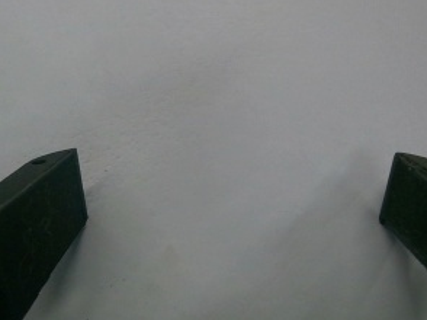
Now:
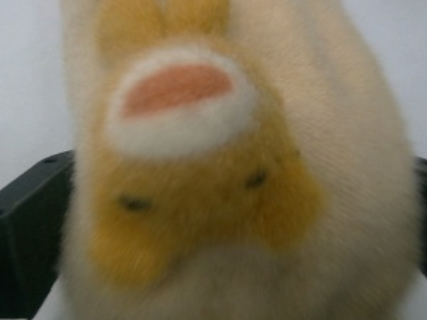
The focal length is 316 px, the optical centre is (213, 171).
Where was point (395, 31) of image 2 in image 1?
out of view
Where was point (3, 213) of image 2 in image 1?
on the gripper
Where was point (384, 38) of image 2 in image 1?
out of view
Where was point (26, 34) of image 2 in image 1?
out of view
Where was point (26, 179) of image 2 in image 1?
on the gripper
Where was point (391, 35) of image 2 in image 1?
out of view
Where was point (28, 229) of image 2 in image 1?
on the gripper
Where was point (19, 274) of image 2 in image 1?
on the gripper
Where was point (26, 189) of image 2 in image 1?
on the gripper
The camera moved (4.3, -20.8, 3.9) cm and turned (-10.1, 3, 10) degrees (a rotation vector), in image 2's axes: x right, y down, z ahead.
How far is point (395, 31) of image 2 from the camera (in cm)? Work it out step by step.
Match in image 1: out of view, so can't triangulate
Estimated depth ≈ 12.7 cm
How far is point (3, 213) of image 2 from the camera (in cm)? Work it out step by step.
Match in image 1: it moves with the camera, so can't triangulate
Estimated depth ≈ 6.1 cm
